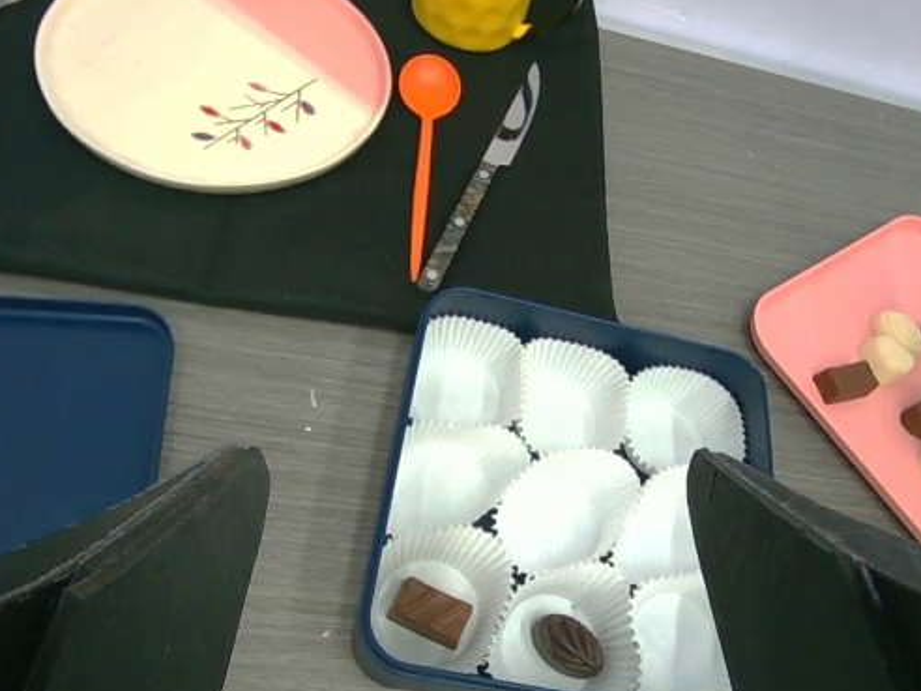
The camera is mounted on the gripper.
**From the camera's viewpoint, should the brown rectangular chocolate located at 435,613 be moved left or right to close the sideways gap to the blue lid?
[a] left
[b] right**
[a] left

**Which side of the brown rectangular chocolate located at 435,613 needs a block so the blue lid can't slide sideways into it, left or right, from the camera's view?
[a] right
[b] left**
[b] left

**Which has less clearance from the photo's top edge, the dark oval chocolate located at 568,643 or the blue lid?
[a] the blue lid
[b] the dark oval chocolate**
[a] the blue lid

